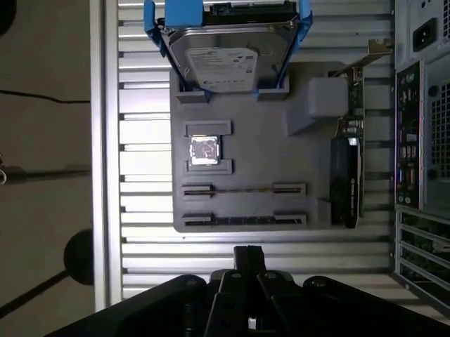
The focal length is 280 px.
1. If paint floods the photo upward from the bottom, does the hard drive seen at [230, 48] stay clear of it longer than the processor chip seen at [204, 149]?
yes
2. If the camera's view of one object were obstructed by the other after lining them up, which would be doing the obstructing, the processor chip seen at [204, 149] or the hard drive?
the hard drive
3. If a depth cutoff kept only the closer of the hard drive and the processor chip seen at [204, 149], would the hard drive be cut out?
no
